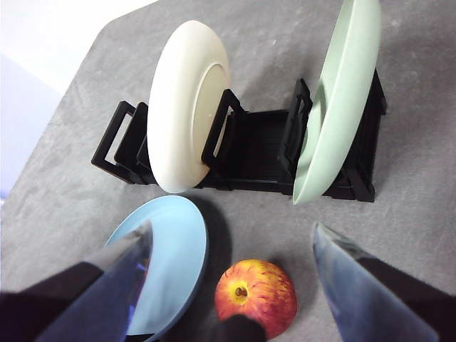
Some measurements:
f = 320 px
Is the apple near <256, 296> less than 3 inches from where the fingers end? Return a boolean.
false
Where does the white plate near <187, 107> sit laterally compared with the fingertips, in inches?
left by 1.7 inches
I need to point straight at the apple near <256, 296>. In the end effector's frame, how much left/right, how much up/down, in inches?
right by 0.8 inches; down by 5.1 inches
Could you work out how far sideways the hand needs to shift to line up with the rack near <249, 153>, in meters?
right by 0.023 meters
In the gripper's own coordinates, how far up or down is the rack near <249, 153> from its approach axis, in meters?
down by 0.066 meters
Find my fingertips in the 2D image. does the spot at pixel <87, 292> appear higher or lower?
lower
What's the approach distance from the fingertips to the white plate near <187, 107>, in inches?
approx. 7.7 inches
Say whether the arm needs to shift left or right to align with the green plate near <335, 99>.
right
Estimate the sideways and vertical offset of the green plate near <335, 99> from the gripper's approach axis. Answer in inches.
right by 2.6 inches; up by 1.6 inches
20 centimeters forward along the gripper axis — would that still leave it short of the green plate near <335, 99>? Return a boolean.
false
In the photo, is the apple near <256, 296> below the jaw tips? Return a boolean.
true
